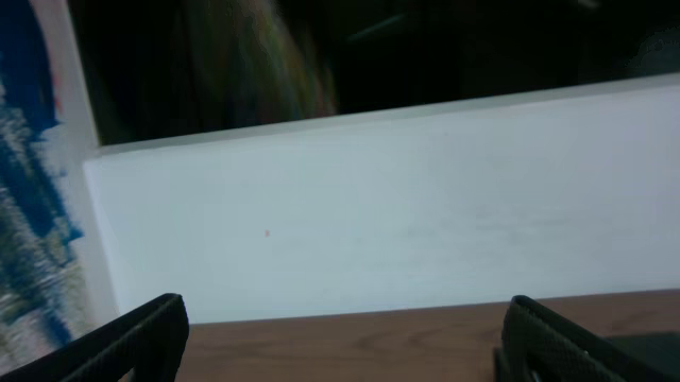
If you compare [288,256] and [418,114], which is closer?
[418,114]

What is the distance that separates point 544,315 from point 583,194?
66.7cm

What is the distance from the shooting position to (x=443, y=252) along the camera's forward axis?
65.8 cm

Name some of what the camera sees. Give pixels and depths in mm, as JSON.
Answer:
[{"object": "pale wall", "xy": [426, 202], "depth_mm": 641}]

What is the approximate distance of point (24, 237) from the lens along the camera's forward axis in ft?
1.89

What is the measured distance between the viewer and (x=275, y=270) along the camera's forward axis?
0.69 metres

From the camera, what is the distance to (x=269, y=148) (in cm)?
64.2

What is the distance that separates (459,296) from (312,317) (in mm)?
290

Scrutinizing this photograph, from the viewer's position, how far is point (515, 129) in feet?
1.99

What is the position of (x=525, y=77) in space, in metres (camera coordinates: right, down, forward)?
(0.342, -0.212, 0.639)

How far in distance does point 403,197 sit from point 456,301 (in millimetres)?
235

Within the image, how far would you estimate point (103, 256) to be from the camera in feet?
2.32

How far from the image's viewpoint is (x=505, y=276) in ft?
2.16

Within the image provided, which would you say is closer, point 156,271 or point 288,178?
point 288,178

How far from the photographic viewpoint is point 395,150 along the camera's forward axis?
0.63 meters

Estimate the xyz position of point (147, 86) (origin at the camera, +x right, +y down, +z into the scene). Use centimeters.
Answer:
(-39.2, -21.2, 68.8)

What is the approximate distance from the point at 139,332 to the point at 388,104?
0.64 metres
